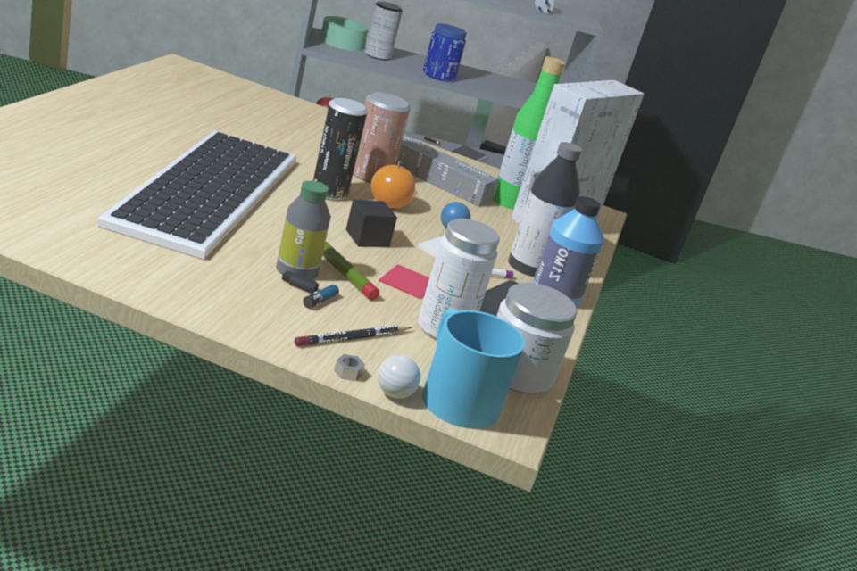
From the camera, how far is the can at [340, 146] (feet)? Answer: 4.2 feet
Do you think the battery at [320, 296] or the spot at pixel [804, 56] is closer to the camera? Answer: the battery at [320, 296]
How far apart, point to point, are the can at [340, 146] and the marker at [351, 272] (feet)? Answer: 0.8 feet
Depth of the spot at pixel [357, 220] from the viewer (feet)? Answer: 4.0 feet
Can you estimate how far the battery at [320, 296] is from the tile at [406, 281] (feet)? Answer: 0.5 feet
From where the camera sits, does the marker at [351, 272] lie nearer than the spot at pixel [407, 376]? Yes or no? Answer: no
Where along the depth axis is the tile at [406, 281], counting from the camera (feet)? Answer: 3.8 feet
what is distance between the spot at pixel [550, 241] and the spot at pixel [407, 376]
(in feet) Answer: 1.2 feet
